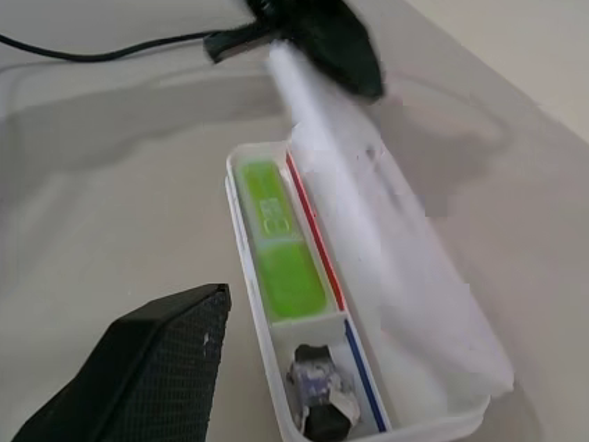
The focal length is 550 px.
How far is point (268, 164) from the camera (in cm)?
32.1
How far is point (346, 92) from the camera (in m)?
0.307
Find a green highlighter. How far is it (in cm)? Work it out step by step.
Location: (292, 289)
Endpoints: (252, 245), (302, 232)
Apparent span = √((302 − 252)² + (245 − 232)²) = 52 px
True span ≈ 2.6 cm
Depth = focal length × true span ÷ apparent span = 550 × 2.6 ÷ 52 = 27.5 cm
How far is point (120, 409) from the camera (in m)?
0.061
